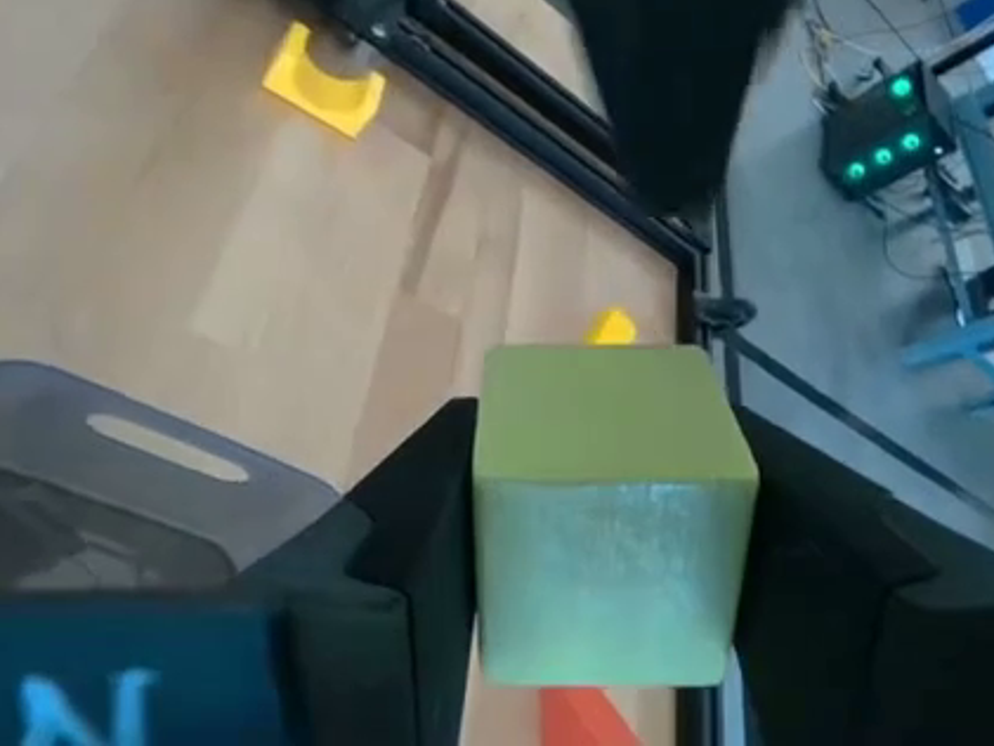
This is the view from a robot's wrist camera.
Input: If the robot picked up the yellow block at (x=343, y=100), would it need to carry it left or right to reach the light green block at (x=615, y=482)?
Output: right
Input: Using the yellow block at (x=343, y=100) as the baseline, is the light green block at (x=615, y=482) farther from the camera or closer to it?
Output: closer
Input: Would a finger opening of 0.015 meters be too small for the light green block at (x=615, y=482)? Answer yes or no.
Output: Yes.
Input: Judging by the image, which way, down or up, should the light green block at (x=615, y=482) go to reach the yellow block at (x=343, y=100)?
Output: up
